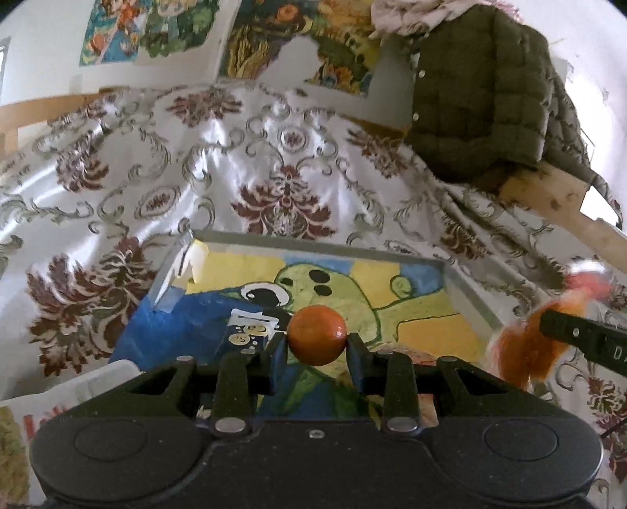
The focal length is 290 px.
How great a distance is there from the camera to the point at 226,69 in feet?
2.476

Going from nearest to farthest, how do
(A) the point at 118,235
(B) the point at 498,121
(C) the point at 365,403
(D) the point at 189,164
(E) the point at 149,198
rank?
(C) the point at 365,403, (A) the point at 118,235, (E) the point at 149,198, (D) the point at 189,164, (B) the point at 498,121

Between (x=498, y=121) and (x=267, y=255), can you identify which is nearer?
(x=267, y=255)

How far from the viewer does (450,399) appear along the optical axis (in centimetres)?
7.1

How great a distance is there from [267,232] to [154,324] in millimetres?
241

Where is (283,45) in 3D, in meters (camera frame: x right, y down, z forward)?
(-0.112, -0.741, 0.751)

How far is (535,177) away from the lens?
0.523 metres

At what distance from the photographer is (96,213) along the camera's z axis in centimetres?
29.7

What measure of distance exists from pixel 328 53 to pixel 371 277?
34.05 inches

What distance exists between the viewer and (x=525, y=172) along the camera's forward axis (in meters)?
0.549

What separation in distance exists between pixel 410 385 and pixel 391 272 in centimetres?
30.6

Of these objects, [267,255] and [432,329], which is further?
[267,255]

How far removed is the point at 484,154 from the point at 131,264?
2.467ft

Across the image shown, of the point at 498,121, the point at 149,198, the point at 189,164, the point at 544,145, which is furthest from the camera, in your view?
the point at 498,121

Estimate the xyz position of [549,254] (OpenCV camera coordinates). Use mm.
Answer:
(414, -28, 402)

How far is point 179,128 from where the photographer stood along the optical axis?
0.423 meters

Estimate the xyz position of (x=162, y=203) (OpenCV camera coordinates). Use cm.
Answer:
(-20.0, -8.7, 33.4)

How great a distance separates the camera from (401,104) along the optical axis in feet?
3.120

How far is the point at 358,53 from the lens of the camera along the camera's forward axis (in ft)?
2.667

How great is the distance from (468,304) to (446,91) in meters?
0.621

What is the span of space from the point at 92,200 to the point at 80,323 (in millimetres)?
240

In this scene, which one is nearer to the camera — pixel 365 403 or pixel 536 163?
pixel 365 403

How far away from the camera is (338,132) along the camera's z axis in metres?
0.575
